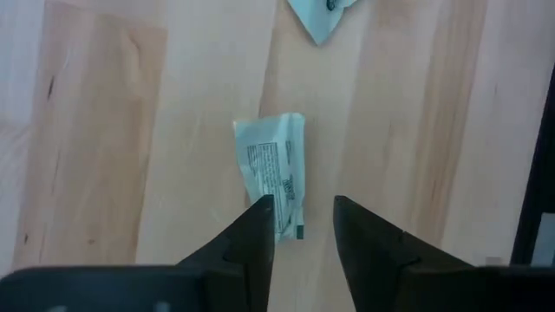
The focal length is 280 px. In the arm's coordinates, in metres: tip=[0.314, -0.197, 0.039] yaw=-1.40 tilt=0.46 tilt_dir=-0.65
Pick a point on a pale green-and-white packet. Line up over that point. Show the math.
Pale green-and-white packet: pixel (270, 135)
Where the gripper would land: (283, 196)
Error right in the picture ≈ -0.006 m
Error up in the picture ≈ 0.028 m
Picture right, in the arm's axes = (cos(yaw), sin(yaw)) = (cos(-1.40), sin(-1.40)) = (0.170, -0.985)
Picture up, in the arm's axes = (-sin(yaw), cos(yaw)) = (0.985, 0.170)
Move = error right · picture right + error up · picture up = -0.006 · (0.170, -0.985) + 0.028 · (0.985, 0.170) = (0.027, 0.011) m
Goal = tip + move = (0.314, -0.197) + (0.027, 0.011) = (0.341, -0.186) m
Length of the move = √(0.027² + 0.011²) = 0.029 m
Lined up before the move (within 0.02 m)? 0.029 ≥ 0.02, so no
